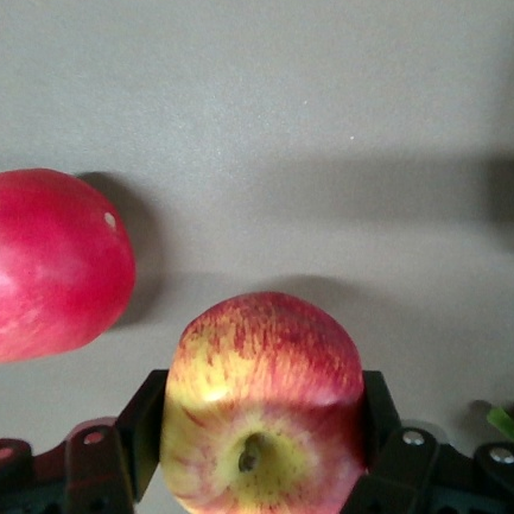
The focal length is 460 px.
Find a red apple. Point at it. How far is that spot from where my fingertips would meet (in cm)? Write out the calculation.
Where the fingertips would meet: at (265, 408), depth ≈ 16.4 cm
Red apple: at (23, 261), depth ≈ 15.0 cm
Ahead = object depth − fingertip depth = 15.0 − 16.4 = -1.4 cm
Right of the fingertips ≈ -7.9 cm
Down from the fingertips ≈ -5.3 cm
Total distance = √(ahead² + right² + down²) = √((-1.4)² + (-7.9)² + (-5.3)²) = 9.6 cm
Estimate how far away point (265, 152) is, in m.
0.200
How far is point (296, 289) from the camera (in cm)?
20.8
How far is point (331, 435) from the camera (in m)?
0.132
